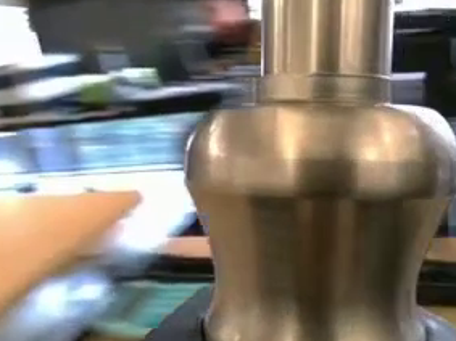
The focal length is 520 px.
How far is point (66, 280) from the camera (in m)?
0.79
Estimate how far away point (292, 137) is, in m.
0.07
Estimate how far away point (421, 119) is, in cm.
7.3
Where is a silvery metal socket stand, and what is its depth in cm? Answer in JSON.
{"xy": [323, 168], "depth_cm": 6.9}
